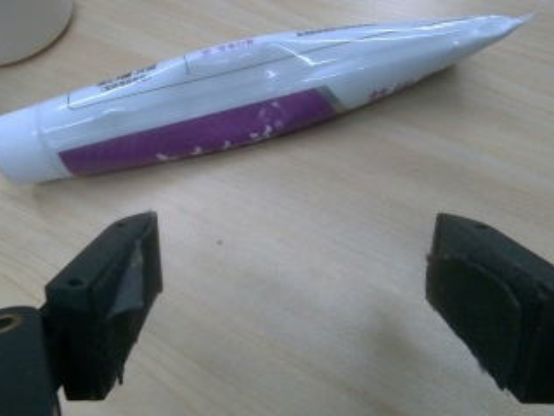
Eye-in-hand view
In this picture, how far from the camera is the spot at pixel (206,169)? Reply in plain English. Approximately 15.1 cm.
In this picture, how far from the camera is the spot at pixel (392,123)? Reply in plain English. Approximately 15.9 cm.
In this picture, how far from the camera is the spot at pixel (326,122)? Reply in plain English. Approximately 16.0 cm.
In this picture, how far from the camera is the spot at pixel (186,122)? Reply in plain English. Approximately 13.8 cm.
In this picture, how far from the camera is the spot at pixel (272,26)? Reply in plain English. Approximately 18.7 cm.
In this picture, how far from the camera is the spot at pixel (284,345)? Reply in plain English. Approximately 12.1 cm.
